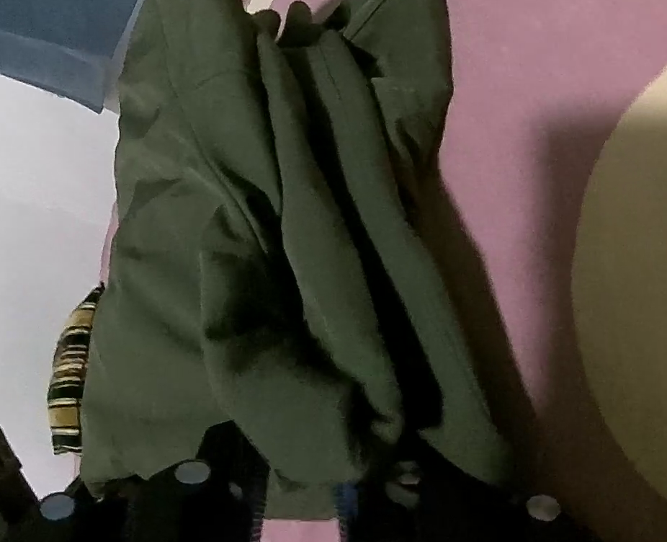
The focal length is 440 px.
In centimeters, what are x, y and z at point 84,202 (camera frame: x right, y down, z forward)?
(-82.3, -23.4, 129.8)

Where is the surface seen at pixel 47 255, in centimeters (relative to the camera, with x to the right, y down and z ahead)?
(-96.1, -5.7, 127.2)

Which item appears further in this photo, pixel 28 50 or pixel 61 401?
pixel 61 401

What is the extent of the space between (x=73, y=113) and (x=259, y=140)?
1.142m

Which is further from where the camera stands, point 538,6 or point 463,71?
point 463,71

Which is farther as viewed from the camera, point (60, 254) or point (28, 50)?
point (60, 254)

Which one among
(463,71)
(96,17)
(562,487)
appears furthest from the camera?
(96,17)

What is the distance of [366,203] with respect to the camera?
122 millimetres

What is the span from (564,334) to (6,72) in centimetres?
114.2

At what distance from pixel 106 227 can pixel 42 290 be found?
0.333 metres

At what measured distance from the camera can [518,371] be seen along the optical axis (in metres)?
0.097

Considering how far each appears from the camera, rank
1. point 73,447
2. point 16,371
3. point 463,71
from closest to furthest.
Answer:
point 463,71, point 73,447, point 16,371

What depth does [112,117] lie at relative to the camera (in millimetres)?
1016

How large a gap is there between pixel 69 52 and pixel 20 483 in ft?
2.772

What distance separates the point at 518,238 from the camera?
104mm

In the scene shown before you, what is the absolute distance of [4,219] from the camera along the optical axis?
1202 millimetres

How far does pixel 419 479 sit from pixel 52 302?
1.483 metres

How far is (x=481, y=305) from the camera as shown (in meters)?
0.111

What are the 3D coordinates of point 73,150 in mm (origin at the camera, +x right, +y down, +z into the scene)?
(-749, -356, 1100)

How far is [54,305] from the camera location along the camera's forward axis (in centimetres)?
123.3

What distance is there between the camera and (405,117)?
5.34 inches

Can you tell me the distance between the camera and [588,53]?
0.292 ft

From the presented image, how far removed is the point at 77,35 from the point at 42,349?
95.2cm
